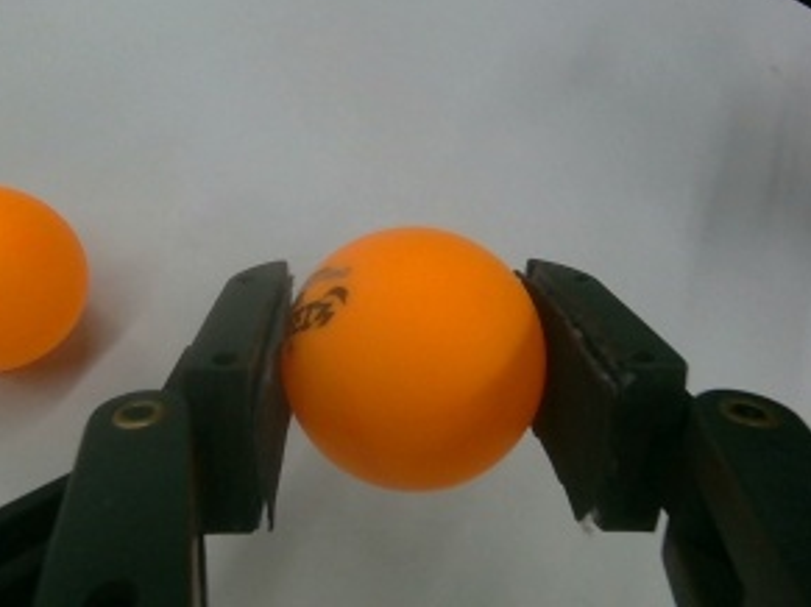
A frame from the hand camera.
Side to side, the width of the orange ball at pixel 416,341 is about 3.4 cm.
